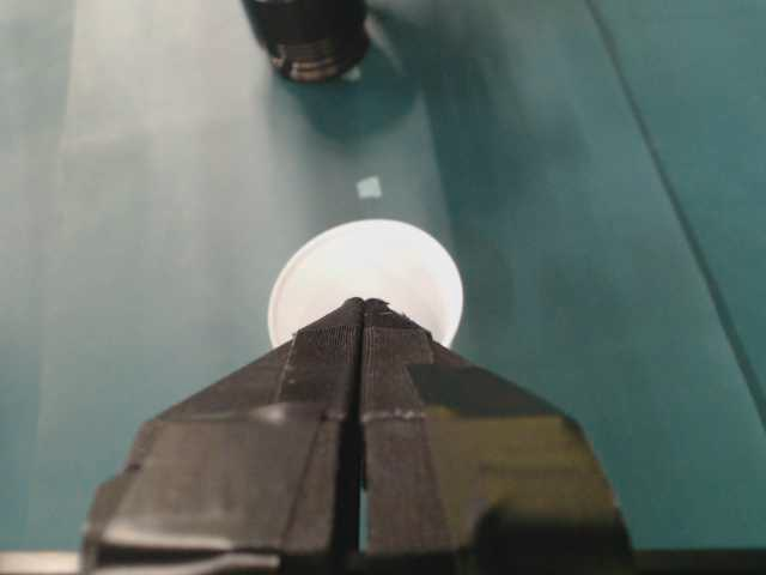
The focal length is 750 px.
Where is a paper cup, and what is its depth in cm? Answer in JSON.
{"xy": [360, 256], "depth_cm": 32.9}
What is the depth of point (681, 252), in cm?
36.9
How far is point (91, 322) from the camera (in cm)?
40.0
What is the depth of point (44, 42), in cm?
52.4
